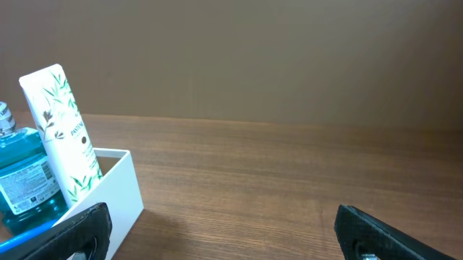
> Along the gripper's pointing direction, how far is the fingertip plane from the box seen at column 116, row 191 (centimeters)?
Around 15.3 centimeters forward.
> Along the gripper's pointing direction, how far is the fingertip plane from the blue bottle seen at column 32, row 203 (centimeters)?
Around 15.2 centimeters forward.
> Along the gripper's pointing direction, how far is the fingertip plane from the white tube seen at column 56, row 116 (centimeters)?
Around 15.2 centimeters forward.
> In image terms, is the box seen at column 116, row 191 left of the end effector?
yes
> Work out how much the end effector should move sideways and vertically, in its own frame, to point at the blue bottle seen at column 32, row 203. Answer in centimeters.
Go 24.6 centimeters to the left and 13.4 centimeters down.
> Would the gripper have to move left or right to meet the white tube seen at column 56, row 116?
Left.
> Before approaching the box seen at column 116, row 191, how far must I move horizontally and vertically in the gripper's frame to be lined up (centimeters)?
In the gripper frame, pointing the fingers straight at the box seen at column 116, row 191 calls for a shift of 13.7 centimeters to the left and 11.5 centimeters down.
